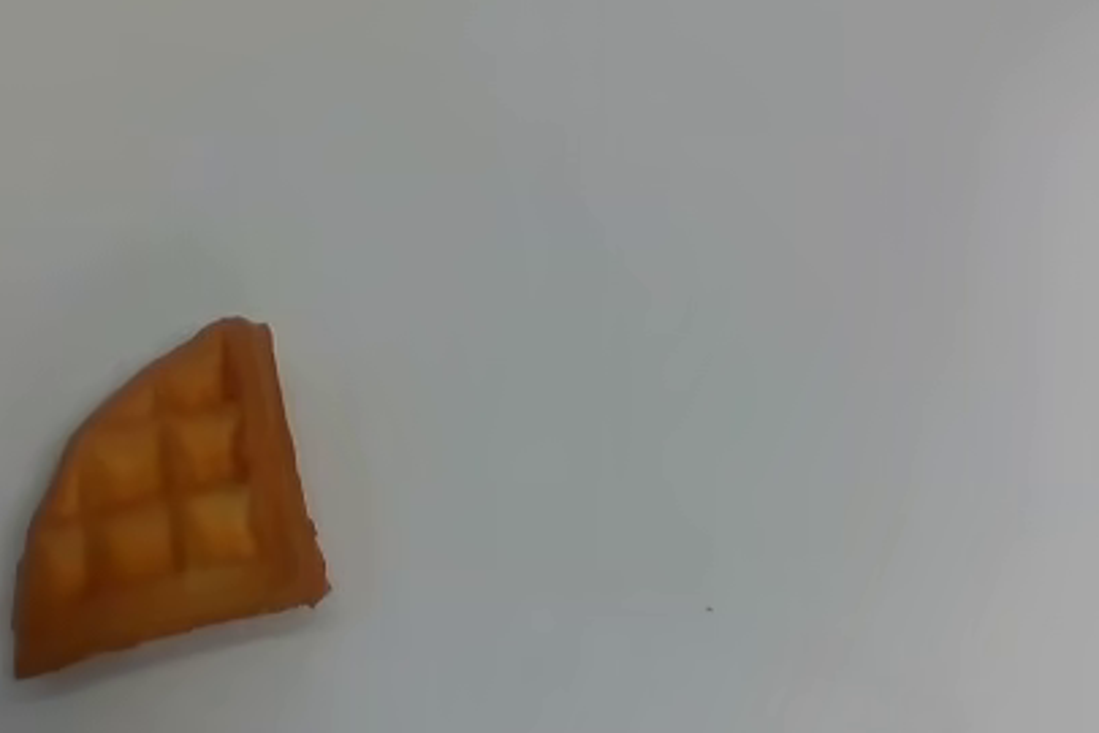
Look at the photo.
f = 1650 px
How far away from the viewer does the waffle at [166, 506] sit? A rough figure will do.
Answer:
roughly 45 cm
In this image, is the waffle at [166, 506] narrower than 10 cm? True or false?
Answer:
true
